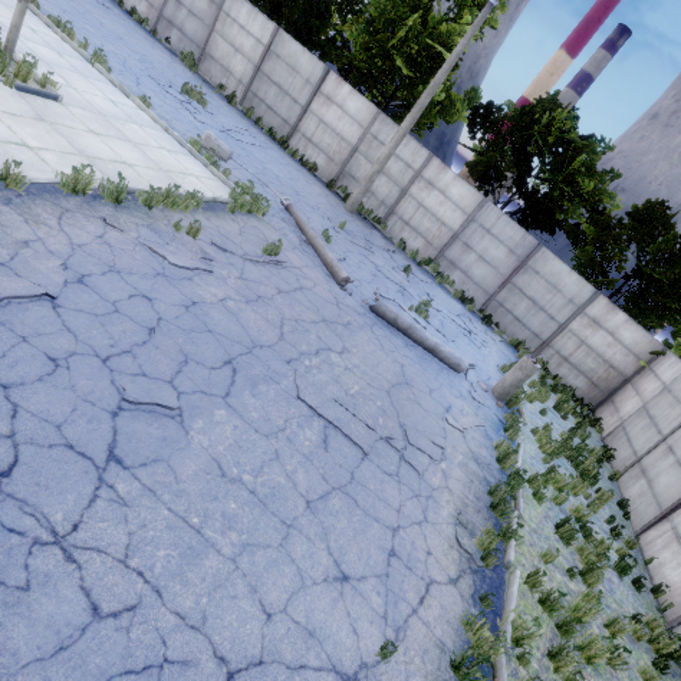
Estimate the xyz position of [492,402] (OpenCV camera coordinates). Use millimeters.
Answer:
(4045, 1662, 11931)

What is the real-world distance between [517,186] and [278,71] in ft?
42.1

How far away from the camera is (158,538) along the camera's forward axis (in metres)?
4.03

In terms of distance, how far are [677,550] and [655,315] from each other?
527 inches

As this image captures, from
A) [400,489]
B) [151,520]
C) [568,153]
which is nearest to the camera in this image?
[151,520]

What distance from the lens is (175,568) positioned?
3917 millimetres

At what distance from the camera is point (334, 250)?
1365 centimetres

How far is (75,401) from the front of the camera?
15.1ft

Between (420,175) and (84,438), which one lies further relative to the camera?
(420,175)

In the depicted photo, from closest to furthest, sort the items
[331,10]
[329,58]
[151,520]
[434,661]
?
[151,520], [434,661], [331,10], [329,58]

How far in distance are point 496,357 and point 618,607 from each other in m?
9.11

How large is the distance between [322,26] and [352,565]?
27.4m

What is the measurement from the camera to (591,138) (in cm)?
2141

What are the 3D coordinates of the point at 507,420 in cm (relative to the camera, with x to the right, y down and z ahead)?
(425, 202, 1132)

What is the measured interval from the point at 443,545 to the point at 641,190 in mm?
83409

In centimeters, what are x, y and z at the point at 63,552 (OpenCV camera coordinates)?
(-207, 160, 354)

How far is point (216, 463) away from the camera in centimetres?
503

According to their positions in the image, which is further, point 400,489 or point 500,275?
point 500,275

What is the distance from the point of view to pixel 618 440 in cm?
1500

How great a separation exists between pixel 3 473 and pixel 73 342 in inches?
70.2

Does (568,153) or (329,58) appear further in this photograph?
(329,58)

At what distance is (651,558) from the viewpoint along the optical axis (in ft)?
31.9

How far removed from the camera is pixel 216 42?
70.5 ft
